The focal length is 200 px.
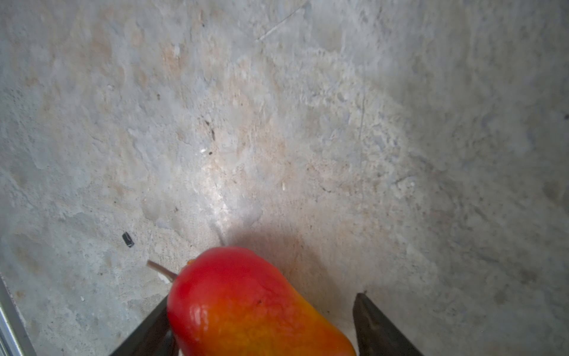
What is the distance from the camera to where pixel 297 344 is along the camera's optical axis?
6.5 centimetres

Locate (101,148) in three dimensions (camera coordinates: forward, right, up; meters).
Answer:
(0.115, -0.101, 0.021)

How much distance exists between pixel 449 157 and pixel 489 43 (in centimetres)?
4.2

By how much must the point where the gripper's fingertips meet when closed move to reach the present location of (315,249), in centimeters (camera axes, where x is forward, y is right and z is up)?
(0.5, 2.0, 2.1)

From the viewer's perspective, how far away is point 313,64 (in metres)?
0.090

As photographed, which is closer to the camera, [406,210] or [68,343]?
[406,210]

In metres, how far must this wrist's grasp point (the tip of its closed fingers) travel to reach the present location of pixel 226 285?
0.037

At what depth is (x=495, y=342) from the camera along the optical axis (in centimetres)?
9.0

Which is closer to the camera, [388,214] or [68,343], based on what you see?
[388,214]

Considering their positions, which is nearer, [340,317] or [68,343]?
[340,317]

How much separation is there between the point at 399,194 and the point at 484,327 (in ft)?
0.225

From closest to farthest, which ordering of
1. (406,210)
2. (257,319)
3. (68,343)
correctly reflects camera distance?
(257,319) → (406,210) → (68,343)

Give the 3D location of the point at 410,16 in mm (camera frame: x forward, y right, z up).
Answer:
(81, 55, 65)

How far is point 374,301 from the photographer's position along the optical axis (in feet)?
0.321

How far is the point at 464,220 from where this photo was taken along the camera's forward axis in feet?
0.285

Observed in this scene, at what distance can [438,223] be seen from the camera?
89mm

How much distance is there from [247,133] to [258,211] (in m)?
0.037

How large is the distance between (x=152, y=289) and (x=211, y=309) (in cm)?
8.1

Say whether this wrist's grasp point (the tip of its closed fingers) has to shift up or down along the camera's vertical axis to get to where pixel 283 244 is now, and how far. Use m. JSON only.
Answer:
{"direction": "up", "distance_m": 0.023}

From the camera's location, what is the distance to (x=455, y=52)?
0.080m

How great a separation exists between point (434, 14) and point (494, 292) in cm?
11.4

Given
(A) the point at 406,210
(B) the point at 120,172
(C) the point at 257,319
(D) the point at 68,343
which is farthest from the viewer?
(D) the point at 68,343

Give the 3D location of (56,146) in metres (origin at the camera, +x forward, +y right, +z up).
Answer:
(0.120, -0.133, 0.023)

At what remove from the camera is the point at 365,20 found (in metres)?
0.084

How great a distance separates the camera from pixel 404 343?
0.067 meters

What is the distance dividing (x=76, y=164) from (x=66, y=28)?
0.070 meters

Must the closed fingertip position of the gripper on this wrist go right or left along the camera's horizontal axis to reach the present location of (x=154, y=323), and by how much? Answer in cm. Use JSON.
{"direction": "left", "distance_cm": 4.0}
